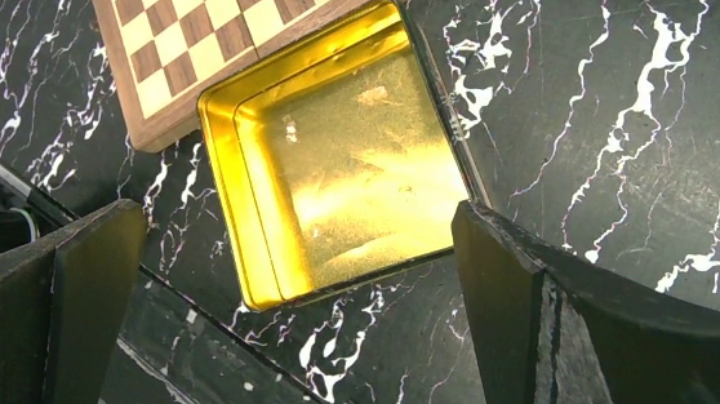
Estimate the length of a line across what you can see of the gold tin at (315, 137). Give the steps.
Actual span ≈ 17.5 cm
Endpoints: (283, 50), (367, 277)
Span in pixels = sqrt((367 - 283)^2 + (277 - 50)^2) = 242 px
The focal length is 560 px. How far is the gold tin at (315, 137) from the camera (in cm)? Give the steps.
Depth = focal length * actual span / span in pixels = 560 * 17.5 / 242 = 40.5 cm
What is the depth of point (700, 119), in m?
0.323
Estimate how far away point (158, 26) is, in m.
0.490
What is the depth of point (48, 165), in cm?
56.7
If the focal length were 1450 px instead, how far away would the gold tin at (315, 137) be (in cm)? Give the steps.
Depth = focal length * actual span / span in pixels = 1450 * 17.5 / 242 = 104.9 cm
